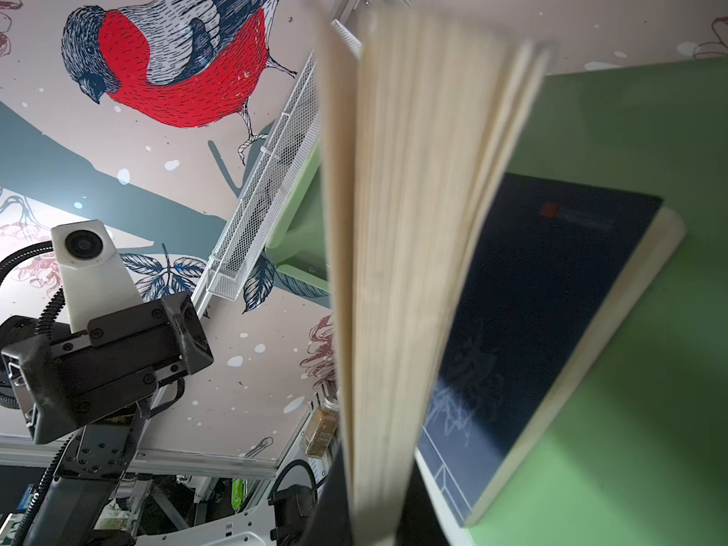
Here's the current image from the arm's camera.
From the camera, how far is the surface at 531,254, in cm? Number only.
12.5
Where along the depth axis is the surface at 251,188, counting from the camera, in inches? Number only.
22.1
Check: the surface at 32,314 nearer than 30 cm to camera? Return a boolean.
False
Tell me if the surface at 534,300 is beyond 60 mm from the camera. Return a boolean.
True
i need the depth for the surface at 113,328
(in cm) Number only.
25.2
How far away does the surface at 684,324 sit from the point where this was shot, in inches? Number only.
3.6
